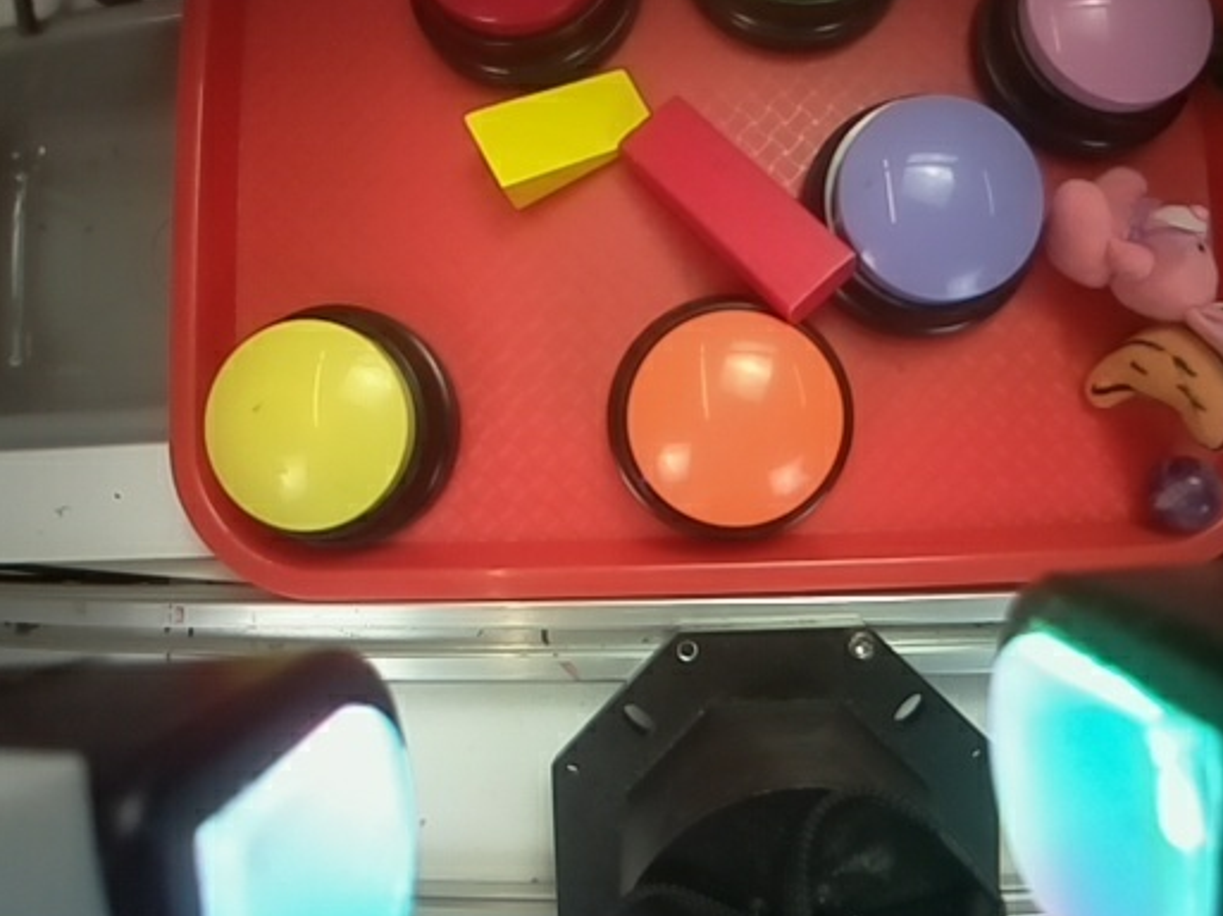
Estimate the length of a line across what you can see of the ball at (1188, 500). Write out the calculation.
True span ≈ 2.8 cm
Edge pixels: (1188, 456), (1188, 533)
Apparent span = 533 − 456 = 77 px
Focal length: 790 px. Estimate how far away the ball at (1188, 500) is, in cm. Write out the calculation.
Distance = focal length × true span ÷ apparent span = 790 × 2.8 ÷ 77 = 28.7 cm
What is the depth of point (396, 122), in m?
0.299
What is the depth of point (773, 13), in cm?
28.6
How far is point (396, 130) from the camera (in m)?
0.299
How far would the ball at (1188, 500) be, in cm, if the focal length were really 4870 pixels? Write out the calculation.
Distance = focal length × true span ÷ apparent span = 4870 × 2.8 ÷ 77 = 177.1 cm
